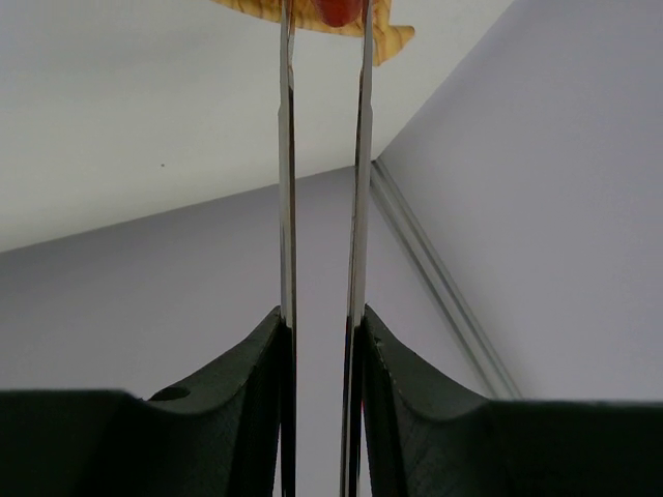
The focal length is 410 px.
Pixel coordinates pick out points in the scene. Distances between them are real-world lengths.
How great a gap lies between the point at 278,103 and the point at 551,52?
0.266m

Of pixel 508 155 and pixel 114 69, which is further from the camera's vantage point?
pixel 508 155

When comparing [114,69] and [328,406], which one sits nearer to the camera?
[114,69]

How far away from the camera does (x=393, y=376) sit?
81 millimetres

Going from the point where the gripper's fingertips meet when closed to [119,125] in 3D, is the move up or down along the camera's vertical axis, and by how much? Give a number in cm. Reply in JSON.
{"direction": "up", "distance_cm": 10.5}

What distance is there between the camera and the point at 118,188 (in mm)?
335

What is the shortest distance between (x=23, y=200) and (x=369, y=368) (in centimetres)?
30.7

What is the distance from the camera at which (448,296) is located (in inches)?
21.96

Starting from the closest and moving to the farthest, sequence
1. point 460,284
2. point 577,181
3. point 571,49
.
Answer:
point 571,49 → point 577,181 → point 460,284

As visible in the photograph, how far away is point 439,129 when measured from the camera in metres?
0.505

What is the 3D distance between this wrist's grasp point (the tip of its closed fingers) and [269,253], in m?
0.344

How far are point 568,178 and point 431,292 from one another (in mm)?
228

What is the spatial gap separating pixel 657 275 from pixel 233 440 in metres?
0.446

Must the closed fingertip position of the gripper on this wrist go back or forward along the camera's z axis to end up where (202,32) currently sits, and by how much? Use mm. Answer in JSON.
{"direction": "forward", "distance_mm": 86}

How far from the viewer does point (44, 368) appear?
35.3cm

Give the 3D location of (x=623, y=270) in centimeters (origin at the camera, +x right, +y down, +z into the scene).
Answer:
(28.4, 1.8, 39.1)

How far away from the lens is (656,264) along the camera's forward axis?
368mm

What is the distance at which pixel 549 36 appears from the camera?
1.243 ft

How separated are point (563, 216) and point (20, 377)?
0.534m

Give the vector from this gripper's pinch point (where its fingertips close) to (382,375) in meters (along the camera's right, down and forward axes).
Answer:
(0.014, 0.005, -0.066)

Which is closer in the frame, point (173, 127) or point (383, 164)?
point (173, 127)

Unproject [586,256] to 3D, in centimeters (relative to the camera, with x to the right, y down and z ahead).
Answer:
(26.3, 0.4, 41.3)

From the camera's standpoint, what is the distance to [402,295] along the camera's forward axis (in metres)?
0.542

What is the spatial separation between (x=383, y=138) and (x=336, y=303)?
22.0cm

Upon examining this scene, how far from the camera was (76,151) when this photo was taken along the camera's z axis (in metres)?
0.272

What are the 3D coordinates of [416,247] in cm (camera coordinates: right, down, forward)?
(12.0, -0.6, 57.2)

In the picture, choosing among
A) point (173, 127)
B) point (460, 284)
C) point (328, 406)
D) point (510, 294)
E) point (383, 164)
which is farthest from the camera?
point (383, 164)
